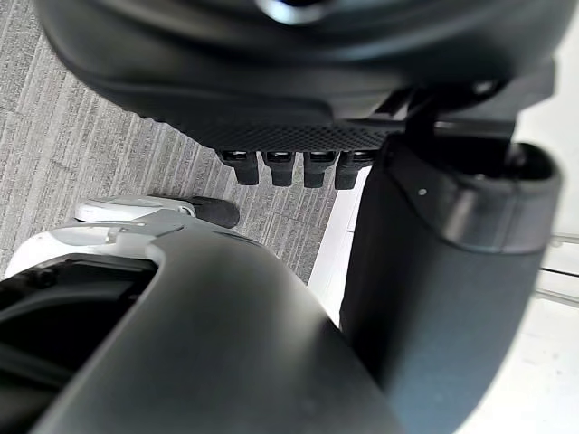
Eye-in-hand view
If I'm looking through this camera, how far away is the point at <554, 113>?
A: 32 cm
B: 20 cm
A
Estimate how far the point at <554, 113> lies from the point at <353, 386> in the physical scene.
A: 44 cm
B: 90 cm
C: 185 cm
A
Does the point at <335, 226> appear closer to the camera than the point at <353, 386> in this picture?
A: No
B: Yes
A
Which is nearer to us in this shot, the point at <553, 287> or the point at <382, 248>?
A: the point at <553, 287>
B: the point at <382, 248>
B
